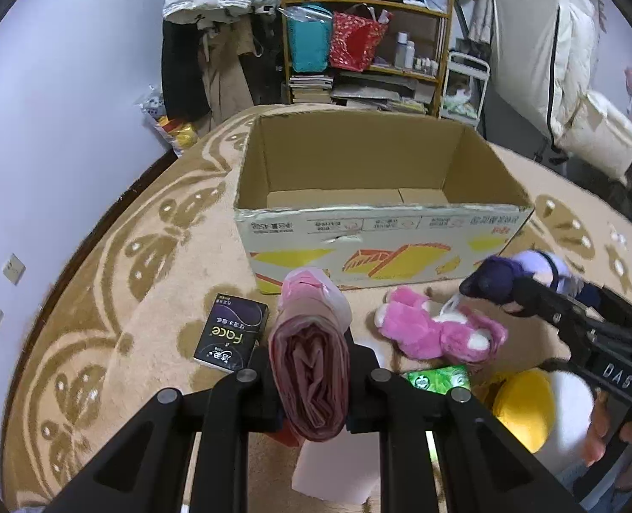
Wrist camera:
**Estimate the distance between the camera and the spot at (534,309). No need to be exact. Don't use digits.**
five inches

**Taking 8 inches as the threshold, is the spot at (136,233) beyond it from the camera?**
yes

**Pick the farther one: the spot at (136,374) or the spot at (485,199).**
the spot at (485,199)

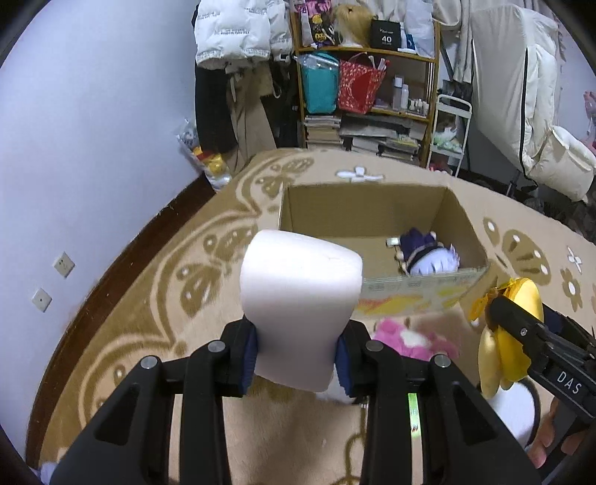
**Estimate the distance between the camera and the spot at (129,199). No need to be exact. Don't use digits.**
thirty-five inches

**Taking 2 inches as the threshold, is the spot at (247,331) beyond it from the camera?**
yes

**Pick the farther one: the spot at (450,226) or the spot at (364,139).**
the spot at (364,139)

